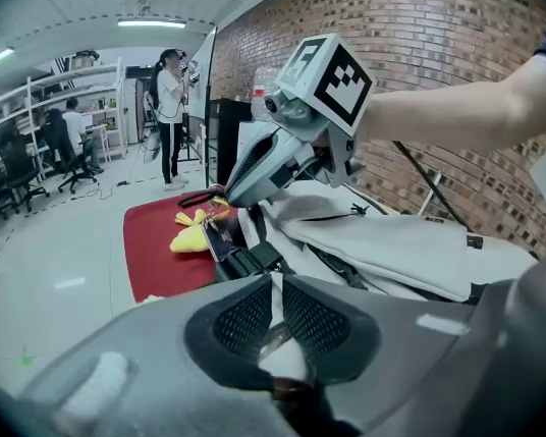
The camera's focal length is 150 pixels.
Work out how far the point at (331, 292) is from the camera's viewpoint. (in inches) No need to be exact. It's about 3 inches away.
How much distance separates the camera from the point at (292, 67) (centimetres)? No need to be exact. Somewhere near 10 centimetres.
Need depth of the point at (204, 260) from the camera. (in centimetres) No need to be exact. 20 centimetres or so.
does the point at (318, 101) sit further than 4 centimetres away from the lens Yes
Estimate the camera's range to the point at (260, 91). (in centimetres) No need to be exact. 94 centimetres or so.
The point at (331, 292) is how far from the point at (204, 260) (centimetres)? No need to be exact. Looks like 18 centimetres.
